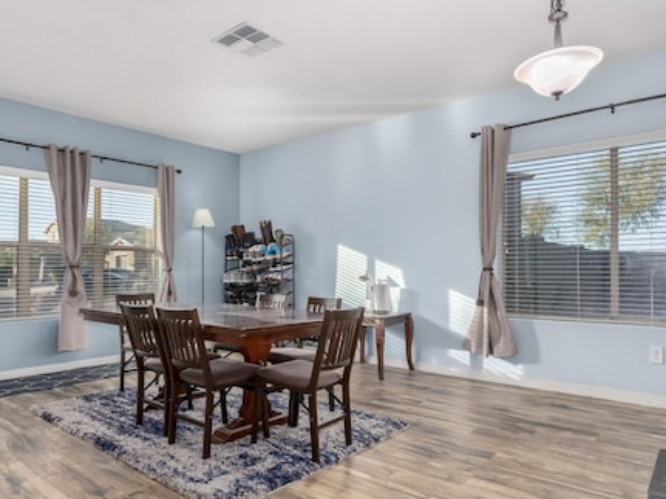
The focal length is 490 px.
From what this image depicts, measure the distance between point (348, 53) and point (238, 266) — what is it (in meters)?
3.58

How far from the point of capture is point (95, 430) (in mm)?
2933

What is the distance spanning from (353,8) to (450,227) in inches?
94.5

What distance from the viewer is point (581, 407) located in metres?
3.80

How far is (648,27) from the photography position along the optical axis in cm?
355

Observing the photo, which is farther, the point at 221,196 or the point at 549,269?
the point at 221,196

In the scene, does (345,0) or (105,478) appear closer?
(105,478)

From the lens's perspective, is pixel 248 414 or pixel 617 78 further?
pixel 617 78

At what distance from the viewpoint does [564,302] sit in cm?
434

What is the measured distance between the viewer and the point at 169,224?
5.75 meters

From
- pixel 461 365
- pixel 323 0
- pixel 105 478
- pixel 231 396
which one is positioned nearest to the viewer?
pixel 105 478

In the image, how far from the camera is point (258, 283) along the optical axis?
6.07m

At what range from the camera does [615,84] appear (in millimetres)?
4129

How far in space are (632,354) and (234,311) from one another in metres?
3.10

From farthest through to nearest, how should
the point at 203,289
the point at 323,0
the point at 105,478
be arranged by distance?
the point at 203,289 > the point at 323,0 > the point at 105,478

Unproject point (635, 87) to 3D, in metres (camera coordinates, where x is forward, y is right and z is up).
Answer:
(4.05, 2.32, 1.24)

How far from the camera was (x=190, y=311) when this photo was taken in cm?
251

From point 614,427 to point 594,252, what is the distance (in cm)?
148

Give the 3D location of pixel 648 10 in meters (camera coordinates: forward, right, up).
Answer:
(3.32, 1.96, 1.49)

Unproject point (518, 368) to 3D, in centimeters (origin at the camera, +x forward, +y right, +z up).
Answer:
(444, 164, -107)

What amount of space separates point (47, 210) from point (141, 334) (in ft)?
8.62

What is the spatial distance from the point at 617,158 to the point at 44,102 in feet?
16.9

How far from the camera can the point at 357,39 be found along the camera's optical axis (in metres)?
3.57
